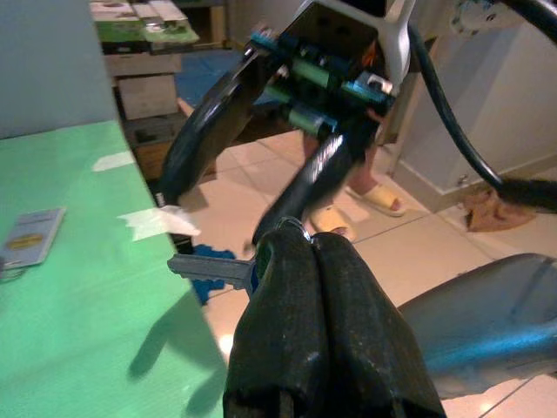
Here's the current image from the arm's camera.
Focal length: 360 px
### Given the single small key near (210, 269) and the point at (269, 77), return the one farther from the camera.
the point at (269, 77)

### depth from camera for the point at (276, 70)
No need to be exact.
0.18 m

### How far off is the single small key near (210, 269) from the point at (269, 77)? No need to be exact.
0.10 m

